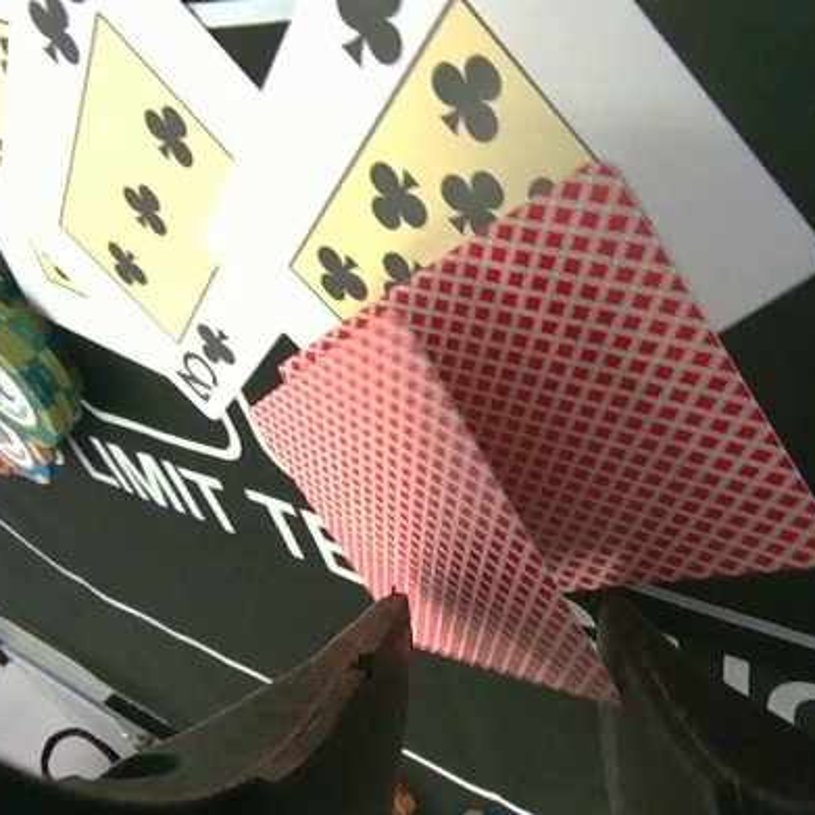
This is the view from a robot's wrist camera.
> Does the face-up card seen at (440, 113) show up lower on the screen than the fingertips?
no
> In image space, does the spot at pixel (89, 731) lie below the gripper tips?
yes
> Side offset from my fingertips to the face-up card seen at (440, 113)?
left: 7 millimetres
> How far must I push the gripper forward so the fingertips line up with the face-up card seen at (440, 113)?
19 millimetres
